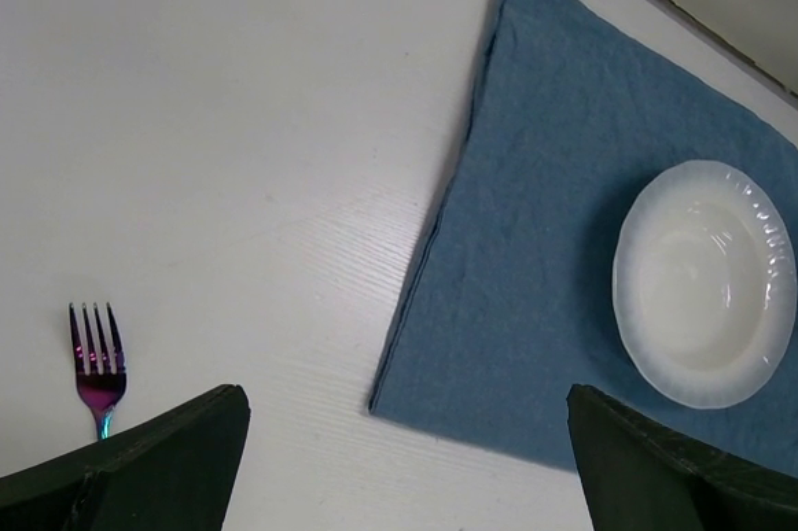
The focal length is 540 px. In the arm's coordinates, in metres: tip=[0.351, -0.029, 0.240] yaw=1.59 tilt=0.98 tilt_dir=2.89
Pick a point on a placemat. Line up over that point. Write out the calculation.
Placemat: at (583, 113)
Where the gripper would land: (294, 372)
Error right in the image ~ 0.228 m
Error up in the image ~ 0.210 m
Image right, in the arm's axes = (cos(yaw), sin(yaw)) = (cos(1.59), sin(1.59)) = (-0.019, 1.000)
Image up, in the arm's axes = (-sin(yaw), cos(yaw)) = (-1.000, -0.019)
Move = error right * image right + error up * image up = 0.228 * (-0.019, 1.000) + 0.210 * (-1.000, -0.019) = (-0.214, 0.224) m
New position = tip + move = (0.351, -0.029) + (-0.214, 0.224) = (0.137, 0.195) m
Distance to move = sqrt((-0.214)**2 + 0.224**2) = 0.310 m
Lined up to begin with (within 0.02 m)? 0.310 >= 0.02, so no
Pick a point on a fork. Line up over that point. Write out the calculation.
Fork: at (100, 373)
Where the gripper would land: (294, 372)
Error right in the image ~ -0.114 m
Error up in the image ~ 0.001 m
Image right, in the arm's axes = (cos(yaw), sin(yaw)) = (cos(1.59), sin(1.59)) = (-0.019, 1.000)
Image up, in the arm's axes = (-sin(yaw), cos(yaw)) = (-1.000, -0.019)
Move = error right * image right + error up * image up = -0.114 * (-0.019, 1.000) + 0.001 * (-1.000, -0.019) = (0.001, -0.114) m
New position = tip + move = (0.351, -0.029) + (0.001, -0.114) = (0.352, -0.143) m
Distance to move = sqrt(0.001**2 + (-0.114)**2) = 0.114 m
Lined up to begin with (within 0.02 m)? 0.114 >= 0.02, so no
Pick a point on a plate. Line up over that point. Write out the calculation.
Plate: at (705, 287)
Where the gripper would land: (294, 372)
Error right in the image ~ 0.358 m
Error up in the image ~ 0.071 m
Image right, in the arm's axes = (cos(yaw), sin(yaw)) = (cos(1.59), sin(1.59)) = (-0.019, 1.000)
Image up, in the arm's axes = (-sin(yaw), cos(yaw)) = (-1.000, -0.019)
Move = error right * image right + error up * image up = 0.358 * (-0.019, 1.000) + 0.071 * (-1.000, -0.019) = (-0.078, 0.357) m
New position = tip + move = (0.351, -0.029) + (-0.078, 0.357) = (0.273, 0.328) m
Distance to move = sqrt((-0.078)**2 + 0.357**2) = 0.365 m
Lined up to begin with (within 0.02 m)? 0.365 >= 0.02, so no
